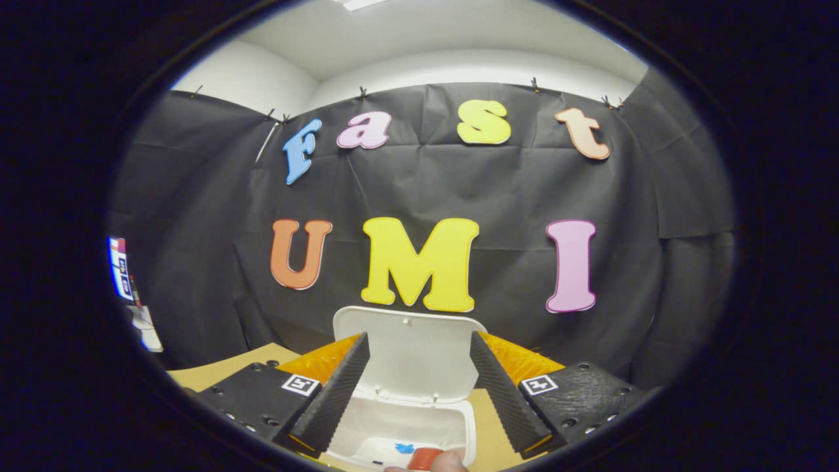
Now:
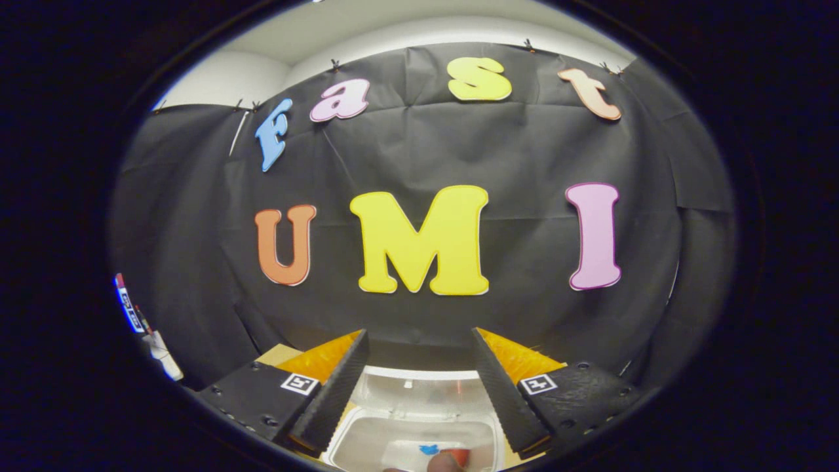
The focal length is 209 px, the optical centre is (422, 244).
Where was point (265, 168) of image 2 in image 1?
[289, 181]
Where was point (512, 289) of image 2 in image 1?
[494, 309]
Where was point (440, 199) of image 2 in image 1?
[439, 229]
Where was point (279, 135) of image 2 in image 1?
[306, 153]
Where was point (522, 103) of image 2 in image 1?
[518, 146]
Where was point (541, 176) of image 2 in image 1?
[527, 213]
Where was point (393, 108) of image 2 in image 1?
[409, 145]
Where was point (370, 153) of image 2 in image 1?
[385, 183]
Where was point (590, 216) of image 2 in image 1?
[567, 249]
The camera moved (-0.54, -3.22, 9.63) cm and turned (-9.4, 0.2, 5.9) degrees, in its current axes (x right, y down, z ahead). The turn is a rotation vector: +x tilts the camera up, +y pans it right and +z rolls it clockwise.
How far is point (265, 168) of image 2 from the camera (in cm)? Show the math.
In image 1: (289, 181)
Lens distortion: too large to triangulate
Estimated depth ≈ 61.7 cm
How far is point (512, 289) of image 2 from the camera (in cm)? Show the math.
In image 1: (494, 309)
Lens distortion: too large to triangulate
Estimated depth ≈ 47.9 cm
